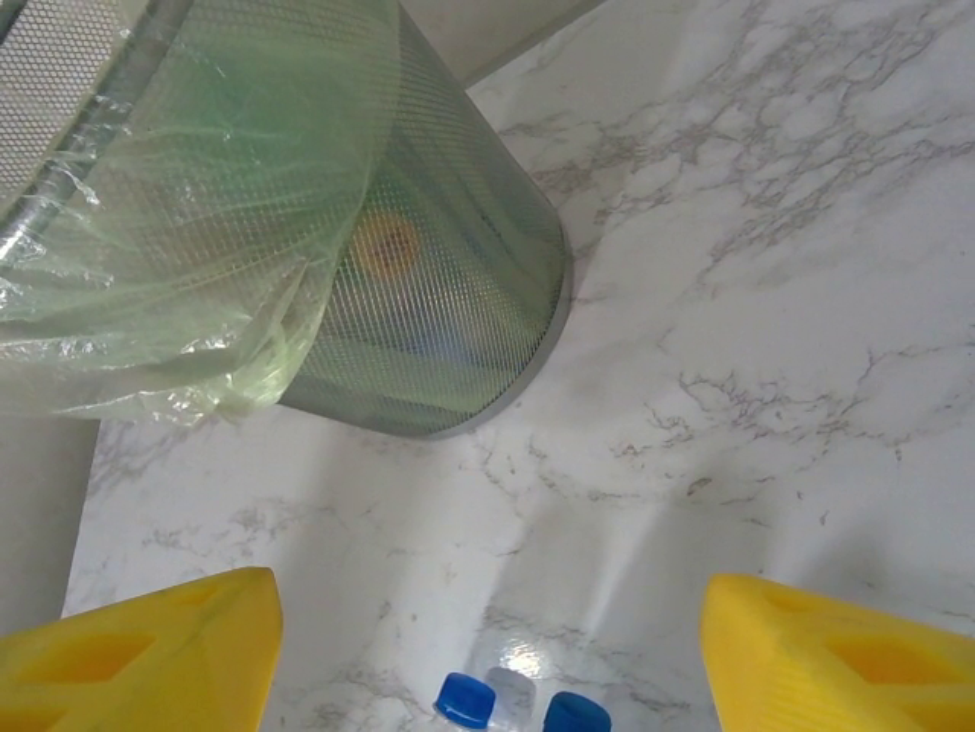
The blue cap near (x=465, y=700) sits 0.26 metres from the gripper's fingertips.
